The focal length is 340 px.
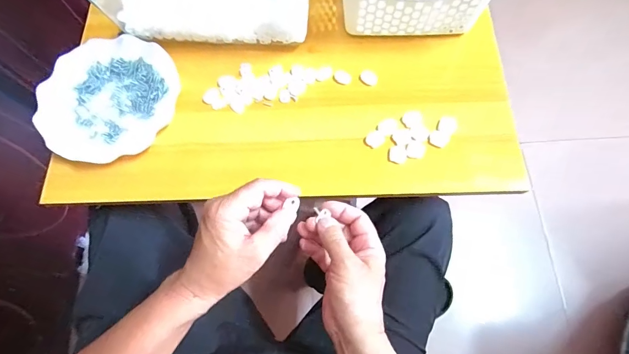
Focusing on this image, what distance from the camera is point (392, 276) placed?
43.1cm

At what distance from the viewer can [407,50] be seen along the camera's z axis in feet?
1.526

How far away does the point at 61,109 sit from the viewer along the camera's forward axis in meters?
0.450

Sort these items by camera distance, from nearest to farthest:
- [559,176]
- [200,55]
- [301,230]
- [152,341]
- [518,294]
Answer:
[152,341]
[301,230]
[200,55]
[518,294]
[559,176]

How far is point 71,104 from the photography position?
0.458 m

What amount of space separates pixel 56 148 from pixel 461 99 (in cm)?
51.0

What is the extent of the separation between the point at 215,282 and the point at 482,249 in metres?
0.828

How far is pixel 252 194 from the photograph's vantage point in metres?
0.326

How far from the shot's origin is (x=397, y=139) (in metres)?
0.431

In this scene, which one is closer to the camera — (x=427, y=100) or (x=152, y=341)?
(x=152, y=341)

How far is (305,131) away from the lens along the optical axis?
0.454 meters

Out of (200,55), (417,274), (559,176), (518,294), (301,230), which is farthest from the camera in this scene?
(559,176)

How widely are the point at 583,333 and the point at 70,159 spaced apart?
1.106 metres

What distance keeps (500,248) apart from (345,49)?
716 mm

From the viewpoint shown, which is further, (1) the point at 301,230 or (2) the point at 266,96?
(2) the point at 266,96

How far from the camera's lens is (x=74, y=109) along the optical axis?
455 mm

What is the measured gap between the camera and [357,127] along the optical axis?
17.73 inches

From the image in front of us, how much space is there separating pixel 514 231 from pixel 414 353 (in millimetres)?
612

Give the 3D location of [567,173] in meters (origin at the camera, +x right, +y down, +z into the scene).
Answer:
(0.686, -0.010, 0.936)

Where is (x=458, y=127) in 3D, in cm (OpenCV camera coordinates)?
(18.0, -6.3, 43.2)

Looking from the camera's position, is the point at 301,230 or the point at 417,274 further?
the point at 417,274

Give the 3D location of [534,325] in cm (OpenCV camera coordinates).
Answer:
(53.9, 36.3, 84.3)

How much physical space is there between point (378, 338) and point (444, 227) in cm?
19.4
